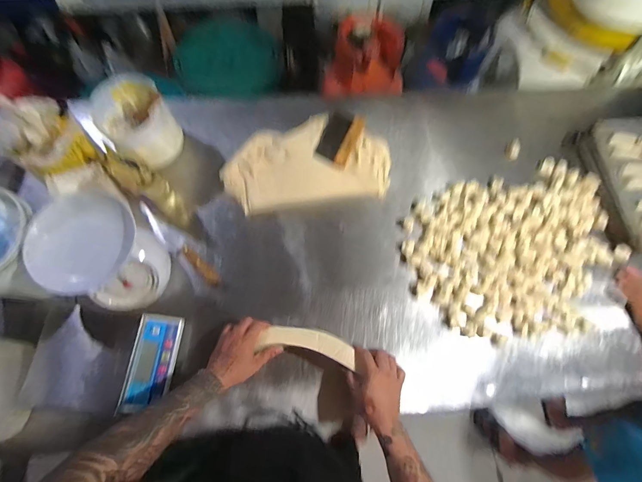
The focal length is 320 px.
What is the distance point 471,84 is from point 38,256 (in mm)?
1349

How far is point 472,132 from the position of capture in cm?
109.0

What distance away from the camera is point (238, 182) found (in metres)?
0.823

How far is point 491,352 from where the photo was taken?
73.3cm

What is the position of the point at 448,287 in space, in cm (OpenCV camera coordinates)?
(30.2, 11.0, 76.3)

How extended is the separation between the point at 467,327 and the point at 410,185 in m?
0.400

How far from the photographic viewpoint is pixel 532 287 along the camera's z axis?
768 millimetres

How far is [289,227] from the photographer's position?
81.5 cm

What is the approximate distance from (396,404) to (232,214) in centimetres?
56.1

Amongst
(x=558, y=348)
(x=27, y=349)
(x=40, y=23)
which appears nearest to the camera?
(x=27, y=349)

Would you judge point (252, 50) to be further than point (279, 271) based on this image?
Yes

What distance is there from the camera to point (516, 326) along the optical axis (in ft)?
2.435

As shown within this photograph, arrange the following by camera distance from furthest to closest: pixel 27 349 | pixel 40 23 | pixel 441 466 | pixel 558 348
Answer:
pixel 40 23, pixel 441 466, pixel 558 348, pixel 27 349

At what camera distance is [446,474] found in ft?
4.214

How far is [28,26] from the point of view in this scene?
1669 millimetres

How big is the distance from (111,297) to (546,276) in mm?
997

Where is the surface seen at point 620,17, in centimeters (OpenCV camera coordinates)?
(92.5, -68.9, 99.7)

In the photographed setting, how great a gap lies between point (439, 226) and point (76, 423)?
93.3 centimetres

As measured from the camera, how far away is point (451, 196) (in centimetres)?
84.1

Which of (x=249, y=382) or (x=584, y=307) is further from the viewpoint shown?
(x=584, y=307)

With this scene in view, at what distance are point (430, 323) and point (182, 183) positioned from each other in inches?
29.60

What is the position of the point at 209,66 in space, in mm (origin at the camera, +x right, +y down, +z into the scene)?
(-468, -732, 1358)

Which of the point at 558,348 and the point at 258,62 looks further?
the point at 258,62
